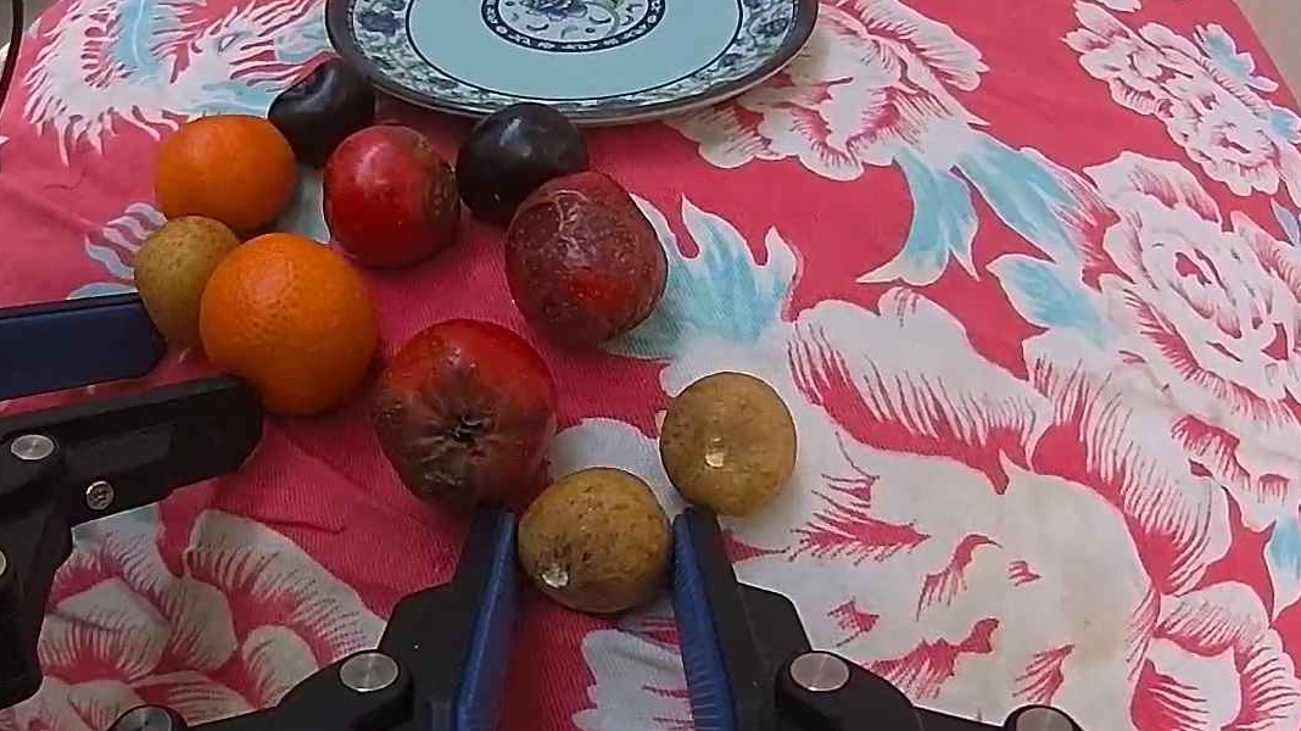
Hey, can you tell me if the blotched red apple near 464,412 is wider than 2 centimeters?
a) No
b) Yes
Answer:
b) Yes
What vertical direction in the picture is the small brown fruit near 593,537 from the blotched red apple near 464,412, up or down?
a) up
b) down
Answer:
b) down
